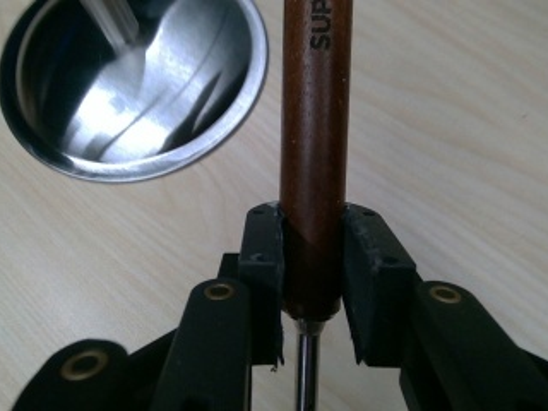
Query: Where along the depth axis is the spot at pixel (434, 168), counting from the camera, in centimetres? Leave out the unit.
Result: 18.2
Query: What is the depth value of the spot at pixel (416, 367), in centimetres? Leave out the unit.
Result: 6.8
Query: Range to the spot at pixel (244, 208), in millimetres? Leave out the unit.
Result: 179
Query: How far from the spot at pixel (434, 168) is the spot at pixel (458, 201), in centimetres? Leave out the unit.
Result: 1.9
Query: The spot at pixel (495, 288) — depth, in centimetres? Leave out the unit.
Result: 16.5
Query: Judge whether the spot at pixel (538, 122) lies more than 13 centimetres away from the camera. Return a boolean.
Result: true
